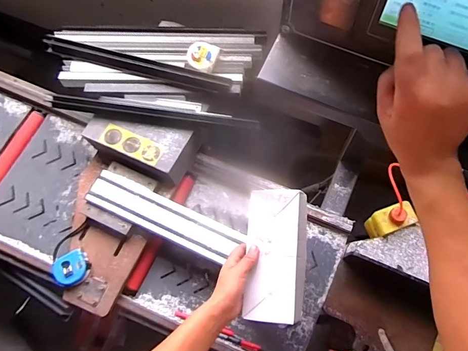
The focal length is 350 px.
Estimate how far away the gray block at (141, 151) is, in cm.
81.0
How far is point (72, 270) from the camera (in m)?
0.73
